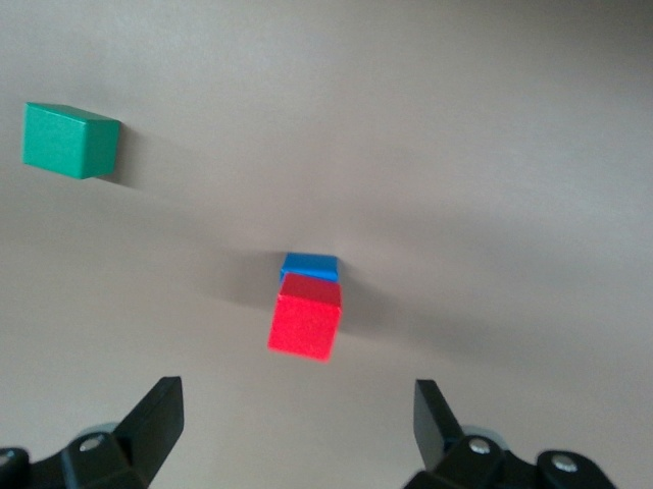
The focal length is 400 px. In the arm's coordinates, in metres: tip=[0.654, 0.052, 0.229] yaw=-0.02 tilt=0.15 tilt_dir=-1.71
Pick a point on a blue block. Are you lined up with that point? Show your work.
Blue block: at (302, 264)
Where the gripper would land: (319, 245)
Error right in the image: about -0.016 m
Error up in the image: about -0.009 m
Image right, in the arm's axes = (cos(yaw), sin(yaw)) = (cos(-0.02), sin(-0.02)) = (1.000, -0.020)
Image up, in the arm's axes = (-sin(yaw), cos(yaw)) = (0.020, 1.000)
Move = error right * image right + error up * image up = -0.016 * (1.000, -0.020) + (-0.009) * (0.020, 1.000) = (-0.016, -0.009) m
New position = tip + move = (0.654, 0.052) + (-0.016, -0.009) = (0.638, 0.043) m
Distance to move = sqrt((-0.016)^2 + (-0.009)^2) = 0.018 m
Lined up (within 0.02 m)? 0.018 < 0.02, so yes
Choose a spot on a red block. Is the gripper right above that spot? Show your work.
Red block: at (309, 303)
Where the gripper would land: (319, 245)
Error right in the image: about -0.006 m
Error up in the image: about -0.020 m
Image right, in the arm's axes = (cos(yaw), sin(yaw)) = (cos(-0.02), sin(-0.02)) = (1.000, -0.020)
Image up, in the arm's axes = (-sin(yaw), cos(yaw)) = (0.020, 1.000)
Move = error right * image right + error up * image up = -0.006 * (1.000, -0.020) + (-0.020) * (0.020, 1.000) = (-0.006, -0.020) m
New position = tip + move = (0.654, 0.052) + (-0.006, -0.020) = (0.648, 0.032) m
Distance to move = sqrt((-0.006)^2 + (-0.020)^2) = 0.021 m
Lined up (within 0.02 m)? 0.021 >= 0.02, so no
